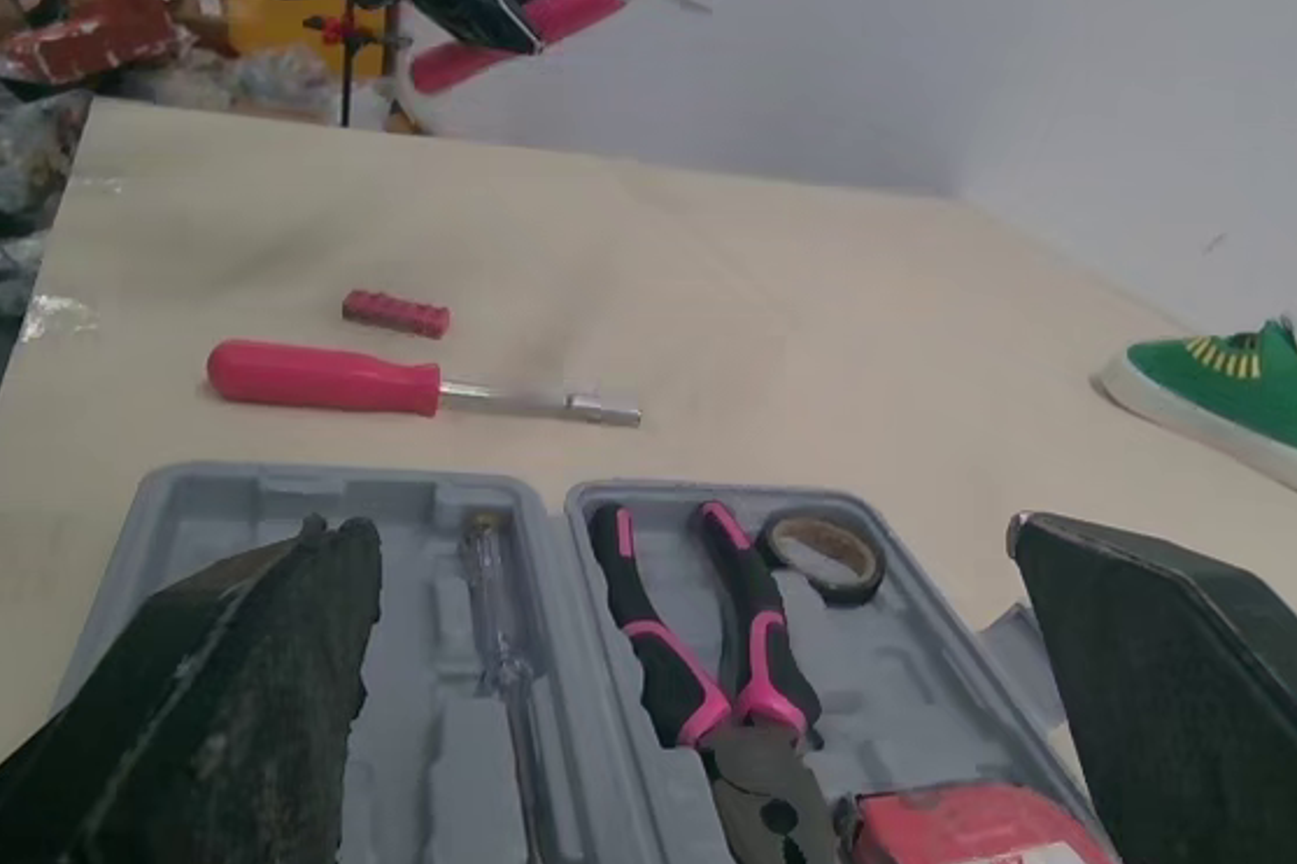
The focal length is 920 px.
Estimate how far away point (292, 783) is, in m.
0.07
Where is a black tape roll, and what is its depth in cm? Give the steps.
Position in the image: (820, 546)
Endpoints: (773, 516), (879, 588)
Apparent size = sqrt((879 - 773)**2 + (588 - 516)**2) = 128 px
Physical size ~ 4.4 cm
Distance = focal length * physical size / apparent size = 920 * 4.4 / 128 = 31.6 cm
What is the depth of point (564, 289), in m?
0.50
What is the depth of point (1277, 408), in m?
0.49
